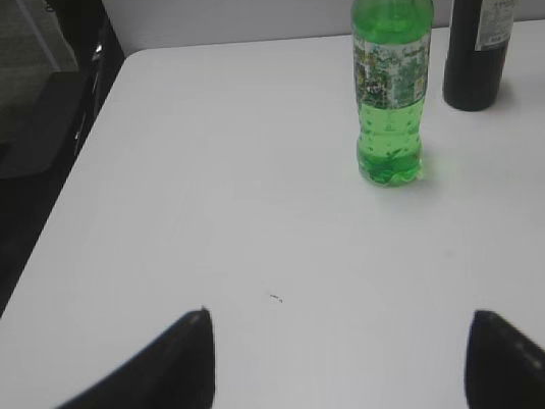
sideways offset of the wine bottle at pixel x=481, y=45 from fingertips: 0.14 m to the right
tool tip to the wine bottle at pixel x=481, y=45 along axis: 0.41 m
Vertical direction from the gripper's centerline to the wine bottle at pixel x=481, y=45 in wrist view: up
